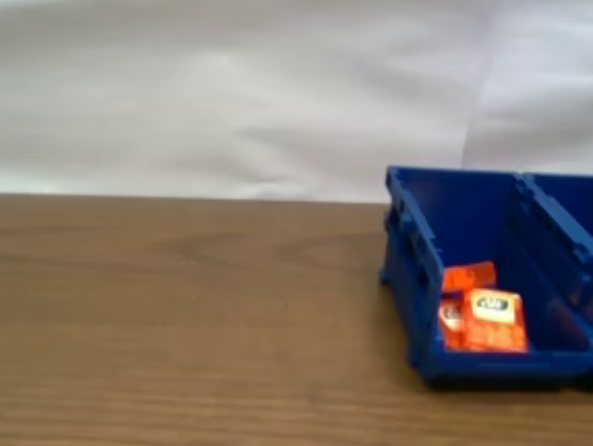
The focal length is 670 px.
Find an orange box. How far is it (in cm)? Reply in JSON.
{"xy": [494, 308], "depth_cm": 41.4}
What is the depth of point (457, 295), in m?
0.433
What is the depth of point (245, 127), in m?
0.584
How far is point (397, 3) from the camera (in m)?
0.535
